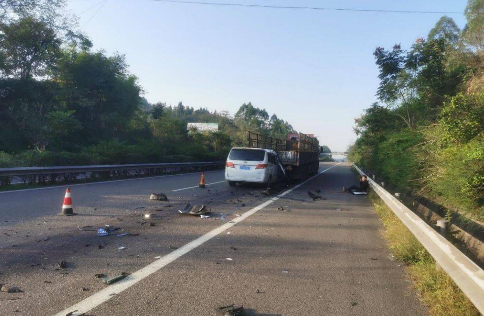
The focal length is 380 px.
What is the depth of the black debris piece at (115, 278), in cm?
454.7
